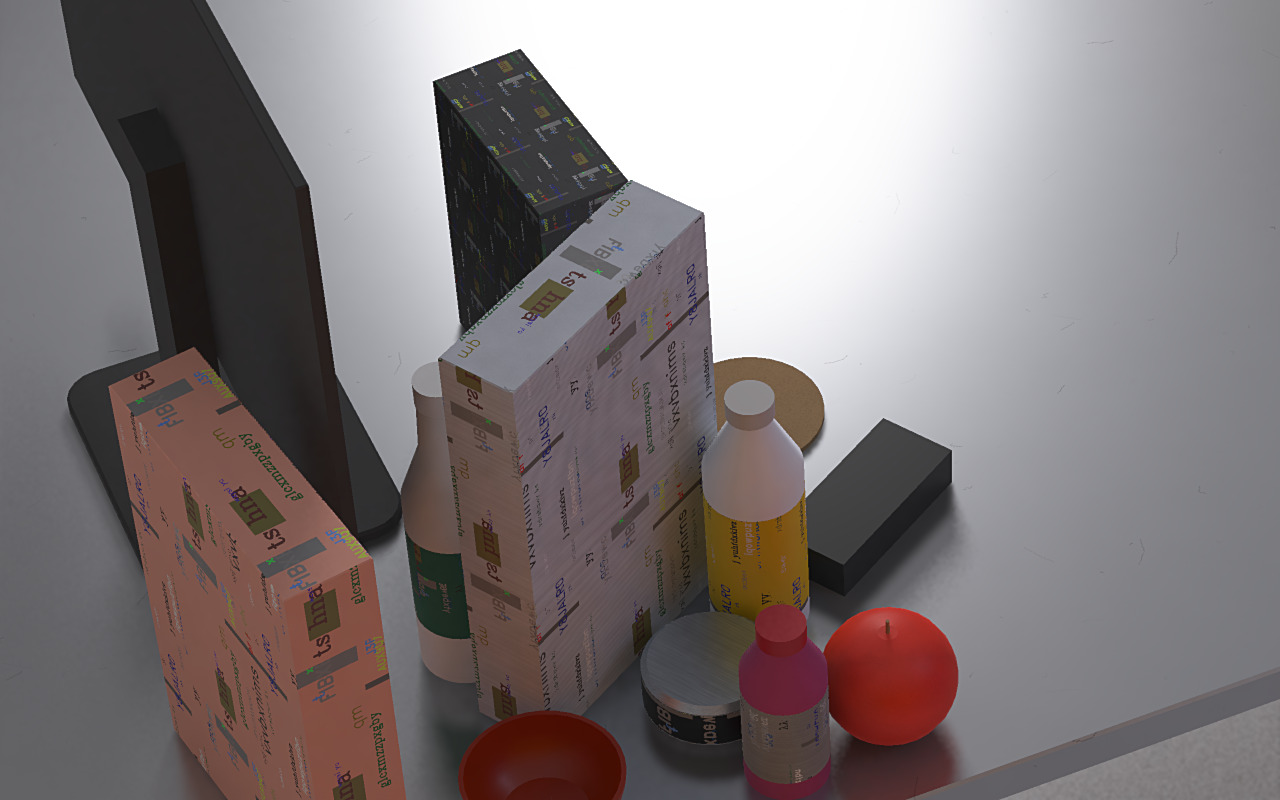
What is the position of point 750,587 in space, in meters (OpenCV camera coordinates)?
(0.067, 0.114, 2.691)

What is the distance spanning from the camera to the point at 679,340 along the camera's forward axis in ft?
8.544

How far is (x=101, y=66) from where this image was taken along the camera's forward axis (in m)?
2.857

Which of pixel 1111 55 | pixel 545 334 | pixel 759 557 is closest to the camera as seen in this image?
pixel 545 334

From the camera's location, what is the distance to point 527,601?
8.491 ft

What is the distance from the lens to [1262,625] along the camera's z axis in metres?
2.716

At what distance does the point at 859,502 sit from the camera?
277.0 centimetres

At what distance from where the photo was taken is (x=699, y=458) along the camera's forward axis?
105.76 inches

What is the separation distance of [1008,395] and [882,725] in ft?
1.094

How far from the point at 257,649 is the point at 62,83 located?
2.653 ft

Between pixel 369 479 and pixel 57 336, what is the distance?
268 millimetres

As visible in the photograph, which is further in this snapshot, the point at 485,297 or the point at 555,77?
the point at 555,77

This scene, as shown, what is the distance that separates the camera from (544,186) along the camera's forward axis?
2724mm

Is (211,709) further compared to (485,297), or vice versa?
(485,297)

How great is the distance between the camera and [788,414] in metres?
2.865

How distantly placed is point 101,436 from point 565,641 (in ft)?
1.335

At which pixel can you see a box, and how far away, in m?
[254, 598], 2.419 m

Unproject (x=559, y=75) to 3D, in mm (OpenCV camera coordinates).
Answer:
(-57, -230, 3128)
